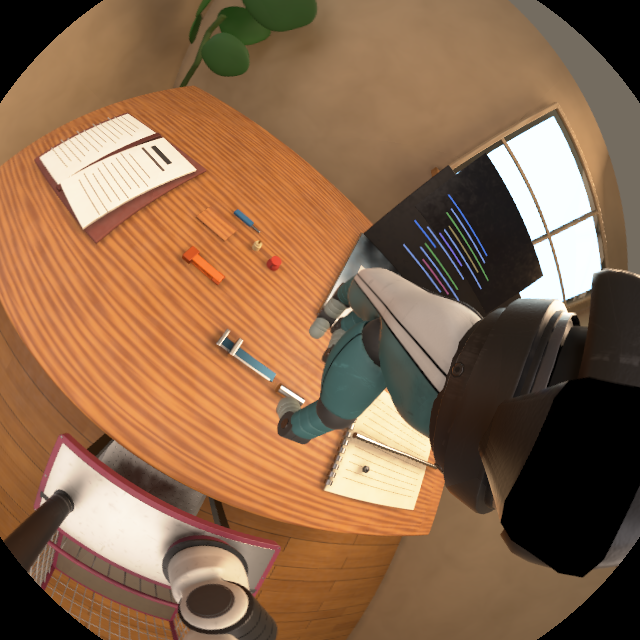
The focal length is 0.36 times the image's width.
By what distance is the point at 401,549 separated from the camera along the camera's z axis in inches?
54.88

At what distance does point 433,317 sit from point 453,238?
1.17 meters

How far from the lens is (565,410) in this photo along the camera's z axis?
0.01 m

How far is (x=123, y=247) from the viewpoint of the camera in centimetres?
44.7

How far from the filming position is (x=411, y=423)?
0.214 feet

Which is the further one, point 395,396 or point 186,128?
point 186,128

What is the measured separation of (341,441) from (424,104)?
200.2 cm

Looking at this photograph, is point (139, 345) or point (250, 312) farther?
point (250, 312)

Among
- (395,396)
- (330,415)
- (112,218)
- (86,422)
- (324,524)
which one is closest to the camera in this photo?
(395,396)

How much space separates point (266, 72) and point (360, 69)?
774 mm

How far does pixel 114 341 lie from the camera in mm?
389

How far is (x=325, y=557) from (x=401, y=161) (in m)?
3.04

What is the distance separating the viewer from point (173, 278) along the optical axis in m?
0.52

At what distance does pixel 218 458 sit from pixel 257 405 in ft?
0.57

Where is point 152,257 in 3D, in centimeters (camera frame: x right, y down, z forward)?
(-44.9, -16.7, 49.7)

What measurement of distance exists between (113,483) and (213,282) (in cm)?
54.6

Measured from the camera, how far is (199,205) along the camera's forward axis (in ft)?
2.04

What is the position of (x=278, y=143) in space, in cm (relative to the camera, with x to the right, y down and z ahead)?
(-22.2, -94.2, 98.3)

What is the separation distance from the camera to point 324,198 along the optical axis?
102.8 centimetres

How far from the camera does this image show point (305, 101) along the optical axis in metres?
1.25

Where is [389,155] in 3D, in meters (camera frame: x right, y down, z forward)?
(0.529, -1.251, 1.412)

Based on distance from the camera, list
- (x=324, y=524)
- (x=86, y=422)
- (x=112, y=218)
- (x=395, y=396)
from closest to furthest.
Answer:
(x=395, y=396) < (x=112, y=218) < (x=324, y=524) < (x=86, y=422)
